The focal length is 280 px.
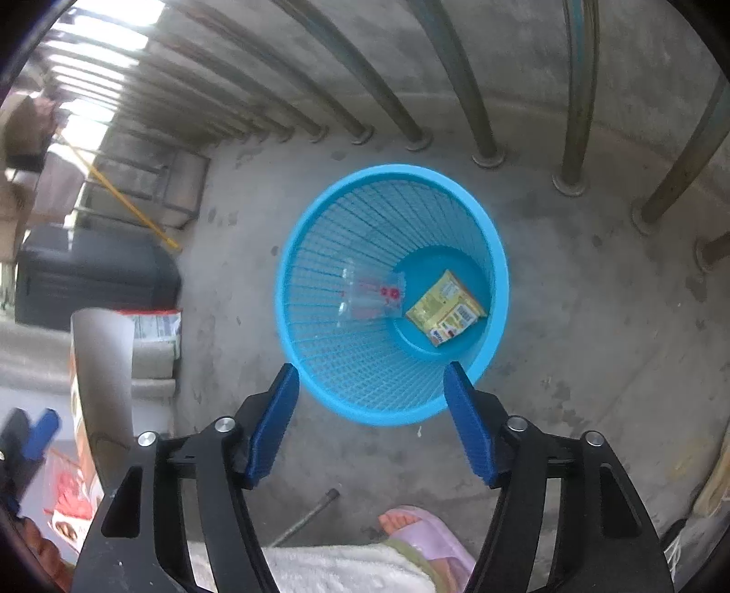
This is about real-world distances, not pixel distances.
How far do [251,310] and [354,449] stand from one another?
0.457 m

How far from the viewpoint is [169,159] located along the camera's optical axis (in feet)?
3.382

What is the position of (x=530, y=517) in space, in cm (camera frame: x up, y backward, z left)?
(-4.8, -4.1, -3.5)

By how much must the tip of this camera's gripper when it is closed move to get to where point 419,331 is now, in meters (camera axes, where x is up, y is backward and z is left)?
(-0.011, -0.310, -0.074)

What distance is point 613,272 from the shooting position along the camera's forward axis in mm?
322

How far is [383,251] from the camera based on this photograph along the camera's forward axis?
1.376 feet

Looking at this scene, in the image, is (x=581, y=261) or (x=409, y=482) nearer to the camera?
(x=581, y=261)

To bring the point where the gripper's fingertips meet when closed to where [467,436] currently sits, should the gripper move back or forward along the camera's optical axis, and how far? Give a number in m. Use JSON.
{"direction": "back", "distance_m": 0.045}

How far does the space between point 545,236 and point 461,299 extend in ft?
0.604

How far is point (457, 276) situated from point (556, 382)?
0.237 metres

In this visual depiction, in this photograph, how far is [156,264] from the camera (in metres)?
0.876

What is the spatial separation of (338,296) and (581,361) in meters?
0.387

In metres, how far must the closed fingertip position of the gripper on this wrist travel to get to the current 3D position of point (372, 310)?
0.288

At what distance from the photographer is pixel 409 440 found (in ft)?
1.548

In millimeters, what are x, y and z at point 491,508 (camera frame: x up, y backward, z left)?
(-378, -376, -216)

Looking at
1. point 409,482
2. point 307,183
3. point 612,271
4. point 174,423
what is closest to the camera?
point 612,271

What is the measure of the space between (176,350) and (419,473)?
100.9cm

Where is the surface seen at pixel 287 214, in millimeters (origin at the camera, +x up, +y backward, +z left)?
(230, -695, 225)

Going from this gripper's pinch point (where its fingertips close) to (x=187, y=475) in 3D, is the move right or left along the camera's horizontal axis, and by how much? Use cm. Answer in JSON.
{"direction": "left", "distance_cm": 5.8}

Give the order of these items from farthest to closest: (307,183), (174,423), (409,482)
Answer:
(174,423) > (307,183) > (409,482)

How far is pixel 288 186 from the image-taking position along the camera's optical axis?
2.342ft

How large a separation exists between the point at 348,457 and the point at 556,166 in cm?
70.0

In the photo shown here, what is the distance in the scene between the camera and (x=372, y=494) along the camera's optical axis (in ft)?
1.610

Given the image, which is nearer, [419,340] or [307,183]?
[419,340]

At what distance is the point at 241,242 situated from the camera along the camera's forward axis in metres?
0.795

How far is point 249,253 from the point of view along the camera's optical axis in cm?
76.4
